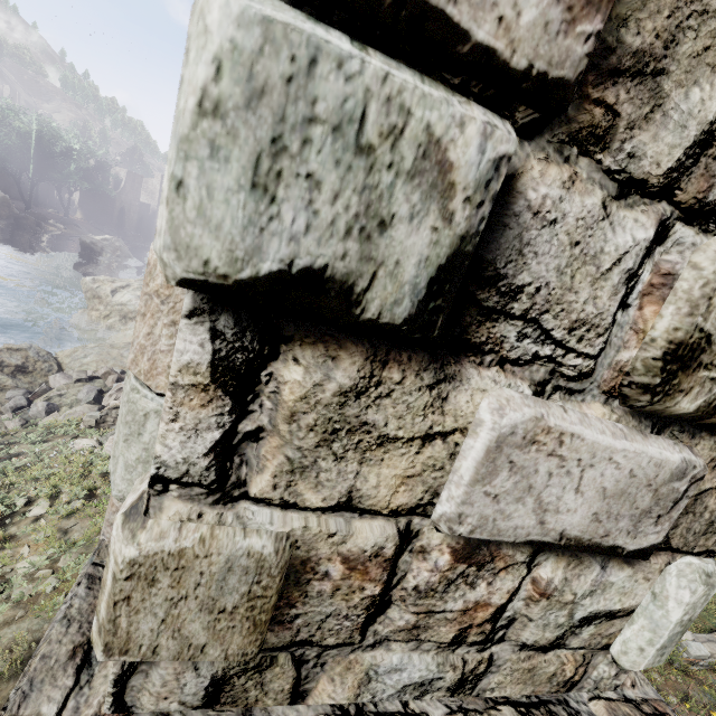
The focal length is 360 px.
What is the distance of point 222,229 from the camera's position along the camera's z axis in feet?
2.42

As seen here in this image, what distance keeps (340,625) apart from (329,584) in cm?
22

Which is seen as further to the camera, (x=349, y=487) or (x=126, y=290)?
(x=126, y=290)

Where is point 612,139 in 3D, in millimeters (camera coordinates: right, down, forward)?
(672, -578, 945)

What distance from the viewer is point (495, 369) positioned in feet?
3.63

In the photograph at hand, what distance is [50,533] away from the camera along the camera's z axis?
14.9 ft

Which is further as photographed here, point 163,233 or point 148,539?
point 148,539

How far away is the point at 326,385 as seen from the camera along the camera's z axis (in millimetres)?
1007

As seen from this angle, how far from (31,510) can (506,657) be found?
20.7 feet

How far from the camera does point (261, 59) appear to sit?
2.16ft

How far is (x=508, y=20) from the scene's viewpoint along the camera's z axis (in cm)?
77

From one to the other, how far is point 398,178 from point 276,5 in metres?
0.39

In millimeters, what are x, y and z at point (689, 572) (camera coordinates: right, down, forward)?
(1495, 965, 1613)

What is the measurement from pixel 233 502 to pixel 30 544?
5478 millimetres

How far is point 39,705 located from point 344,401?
4.88 ft

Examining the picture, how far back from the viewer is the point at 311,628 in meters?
1.31

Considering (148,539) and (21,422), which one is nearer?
(148,539)

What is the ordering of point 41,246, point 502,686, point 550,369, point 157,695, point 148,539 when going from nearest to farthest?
point 148,539 → point 550,369 → point 157,695 → point 502,686 → point 41,246

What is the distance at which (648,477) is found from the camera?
1320mm

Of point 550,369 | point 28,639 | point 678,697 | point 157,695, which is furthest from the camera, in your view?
point 678,697

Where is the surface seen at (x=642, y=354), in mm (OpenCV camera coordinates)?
(946, -13, 1189)

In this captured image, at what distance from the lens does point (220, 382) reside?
942mm

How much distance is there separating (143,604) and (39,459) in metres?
7.02
